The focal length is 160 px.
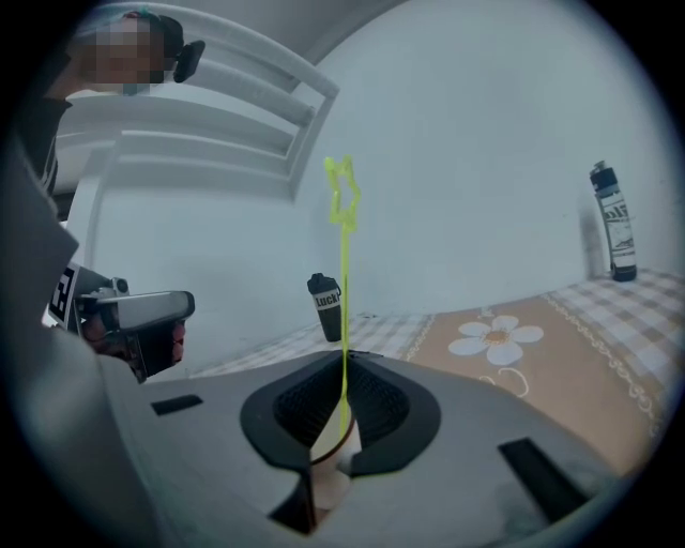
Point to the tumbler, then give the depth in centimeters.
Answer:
[326, 308], 47.4 centimeters

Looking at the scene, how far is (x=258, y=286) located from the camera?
65.3cm

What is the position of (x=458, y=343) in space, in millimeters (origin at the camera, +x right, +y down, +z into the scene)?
(229, 141, 267)

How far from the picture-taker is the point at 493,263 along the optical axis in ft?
1.140

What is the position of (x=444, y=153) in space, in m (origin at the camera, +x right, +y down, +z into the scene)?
(0.311, -0.364, 0.382)

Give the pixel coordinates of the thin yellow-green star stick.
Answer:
(343, 247)

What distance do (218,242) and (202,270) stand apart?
13.4 centimetres

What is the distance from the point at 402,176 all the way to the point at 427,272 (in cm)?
33.1

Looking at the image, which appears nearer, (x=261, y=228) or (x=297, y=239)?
(x=261, y=228)

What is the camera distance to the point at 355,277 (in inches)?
25.99

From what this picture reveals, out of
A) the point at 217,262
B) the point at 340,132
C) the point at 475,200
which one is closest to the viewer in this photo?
the point at 475,200

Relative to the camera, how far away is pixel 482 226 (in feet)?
1.171

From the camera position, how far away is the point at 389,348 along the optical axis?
0.346 meters

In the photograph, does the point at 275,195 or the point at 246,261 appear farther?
the point at 275,195

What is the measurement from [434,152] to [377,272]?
0.453 metres

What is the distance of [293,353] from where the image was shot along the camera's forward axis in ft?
1.463

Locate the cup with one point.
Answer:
[320, 472]

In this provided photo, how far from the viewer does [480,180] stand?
1.105ft

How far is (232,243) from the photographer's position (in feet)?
2.003

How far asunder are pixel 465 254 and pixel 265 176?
39.77 inches

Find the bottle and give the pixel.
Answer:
(611, 225)
